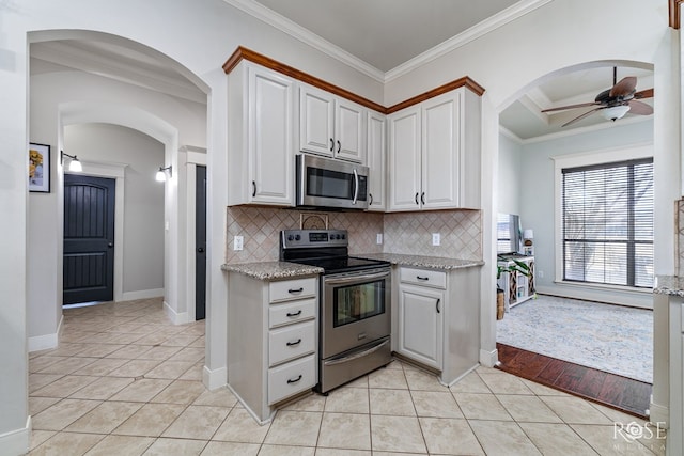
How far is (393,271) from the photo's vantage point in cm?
262

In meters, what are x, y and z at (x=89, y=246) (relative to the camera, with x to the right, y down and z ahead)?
(-3.91, 0.28, 4.58)

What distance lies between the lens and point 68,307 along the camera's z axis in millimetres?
4391

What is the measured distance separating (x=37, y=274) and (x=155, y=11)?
2629mm

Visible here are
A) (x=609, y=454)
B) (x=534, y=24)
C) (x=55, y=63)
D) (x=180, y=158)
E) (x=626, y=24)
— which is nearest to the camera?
(x=609, y=454)

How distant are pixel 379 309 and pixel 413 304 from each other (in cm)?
28

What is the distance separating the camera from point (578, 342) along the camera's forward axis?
3092mm

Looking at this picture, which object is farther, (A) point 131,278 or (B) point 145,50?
(A) point 131,278

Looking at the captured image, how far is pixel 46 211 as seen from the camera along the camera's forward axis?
284 cm

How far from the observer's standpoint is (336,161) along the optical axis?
2502 millimetres

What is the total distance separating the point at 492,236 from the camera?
2.57 m

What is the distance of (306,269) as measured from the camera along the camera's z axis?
6.61ft

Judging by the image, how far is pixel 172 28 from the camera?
2057mm

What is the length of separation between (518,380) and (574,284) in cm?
387

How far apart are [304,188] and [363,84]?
174 cm

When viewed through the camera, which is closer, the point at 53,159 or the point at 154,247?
the point at 53,159

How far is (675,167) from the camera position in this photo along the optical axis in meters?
1.73

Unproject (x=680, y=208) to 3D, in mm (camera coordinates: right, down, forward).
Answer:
(1958, -111, 1712)

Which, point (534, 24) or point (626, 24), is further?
point (534, 24)

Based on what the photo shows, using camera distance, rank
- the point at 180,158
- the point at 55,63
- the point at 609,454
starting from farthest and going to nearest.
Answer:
1. the point at 180,158
2. the point at 55,63
3. the point at 609,454

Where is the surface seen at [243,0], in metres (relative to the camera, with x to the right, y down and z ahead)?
(-0.78, -1.79, 2.33)

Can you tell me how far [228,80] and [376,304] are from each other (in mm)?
2135

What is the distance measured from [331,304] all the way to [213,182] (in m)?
1.27
